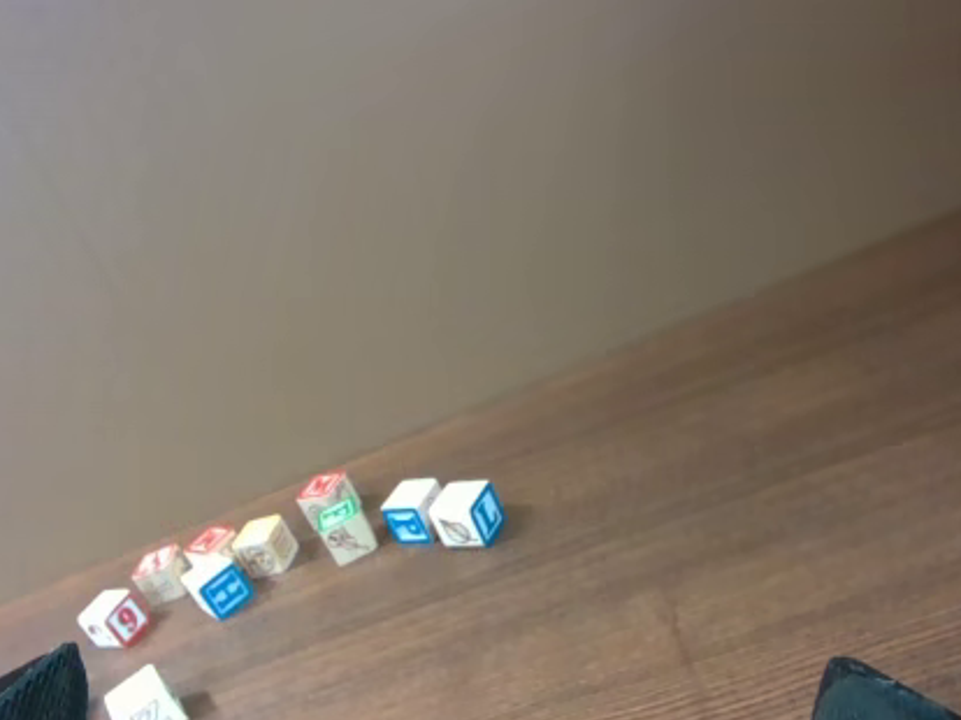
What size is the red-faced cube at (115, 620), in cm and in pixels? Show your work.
Real size ≈ 4.2 cm
Endpoints: (94, 642), (139, 596)
Size in pixels = sqrt((139 - 94)^2 + (642 - 596)^2) = 64 px
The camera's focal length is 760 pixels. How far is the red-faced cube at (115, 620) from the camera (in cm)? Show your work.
Distance from the camera = focal length * real size / size in pixels = 760 * 4.2 / 64 = 49.9 cm
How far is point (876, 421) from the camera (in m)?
0.411
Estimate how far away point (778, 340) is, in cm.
53.5
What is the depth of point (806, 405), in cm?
45.1
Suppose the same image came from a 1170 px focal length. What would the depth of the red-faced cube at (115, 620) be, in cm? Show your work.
Distance from the camera = focal length * real size / size in pixels = 1170 * 4.2 / 64 = 76.8 cm
